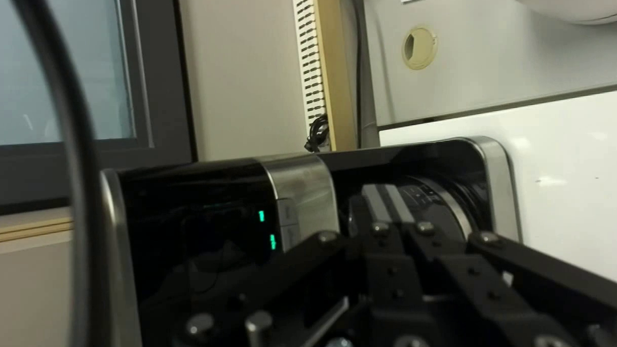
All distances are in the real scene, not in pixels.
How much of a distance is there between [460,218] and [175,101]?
44.3cm

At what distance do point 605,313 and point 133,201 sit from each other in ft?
0.633

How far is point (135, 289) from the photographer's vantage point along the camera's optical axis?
188 mm

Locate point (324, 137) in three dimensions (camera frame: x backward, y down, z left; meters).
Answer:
(-0.639, -0.062, -0.028)

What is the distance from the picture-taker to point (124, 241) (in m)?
0.185

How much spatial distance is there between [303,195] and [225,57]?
1.502 feet

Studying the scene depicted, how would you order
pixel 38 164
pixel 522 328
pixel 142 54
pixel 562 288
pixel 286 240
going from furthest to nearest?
pixel 142 54
pixel 38 164
pixel 286 240
pixel 562 288
pixel 522 328

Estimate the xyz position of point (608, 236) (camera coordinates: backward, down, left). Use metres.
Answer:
(-0.311, 0.053, -0.254)

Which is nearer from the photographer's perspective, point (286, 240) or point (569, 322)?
point (569, 322)

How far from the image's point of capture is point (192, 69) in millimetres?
599

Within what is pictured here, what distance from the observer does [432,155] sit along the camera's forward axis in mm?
390

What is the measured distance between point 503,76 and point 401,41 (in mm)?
203

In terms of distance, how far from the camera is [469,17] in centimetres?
54.4

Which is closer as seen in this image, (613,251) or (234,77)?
(613,251)

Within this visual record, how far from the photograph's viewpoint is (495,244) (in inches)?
4.64

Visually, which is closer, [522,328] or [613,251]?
[522,328]

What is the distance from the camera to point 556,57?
455 mm

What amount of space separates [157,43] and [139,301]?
48.3 cm

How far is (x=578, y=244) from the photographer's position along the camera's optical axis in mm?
331

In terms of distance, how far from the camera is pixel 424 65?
0.619 meters

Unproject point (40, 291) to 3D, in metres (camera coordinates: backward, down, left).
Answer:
(-0.445, 0.140, 0.317)

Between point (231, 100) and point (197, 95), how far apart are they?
0.056m

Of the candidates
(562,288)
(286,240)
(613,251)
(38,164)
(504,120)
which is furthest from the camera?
(38,164)
